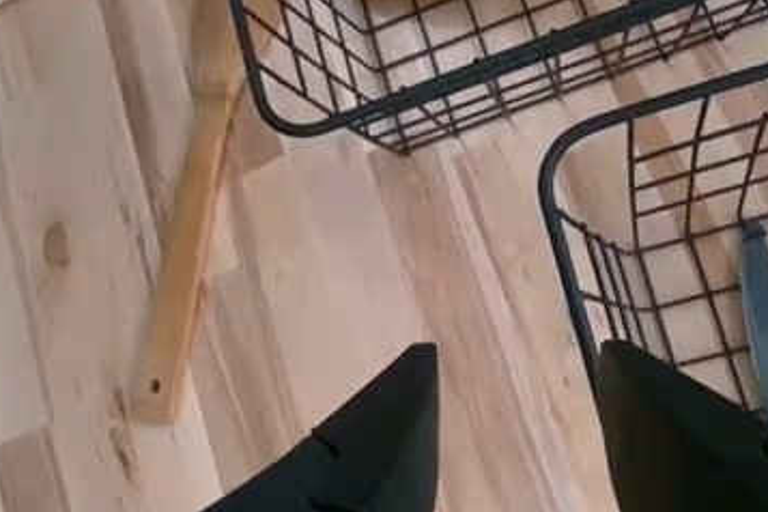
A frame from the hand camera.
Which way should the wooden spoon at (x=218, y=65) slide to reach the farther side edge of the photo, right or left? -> right
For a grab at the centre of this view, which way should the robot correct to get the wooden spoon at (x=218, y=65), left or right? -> left
